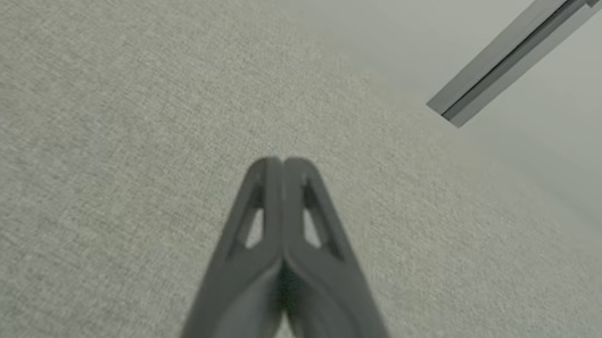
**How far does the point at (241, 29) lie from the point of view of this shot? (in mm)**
346 mm, roughly.

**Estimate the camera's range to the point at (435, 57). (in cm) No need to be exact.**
Roughly 73 cm.

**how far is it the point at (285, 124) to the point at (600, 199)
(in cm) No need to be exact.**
It comes to 70 cm.

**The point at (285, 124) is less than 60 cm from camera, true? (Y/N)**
Y.

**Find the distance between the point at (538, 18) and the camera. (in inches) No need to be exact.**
I'd say 27 in.

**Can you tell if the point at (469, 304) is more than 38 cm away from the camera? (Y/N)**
N.

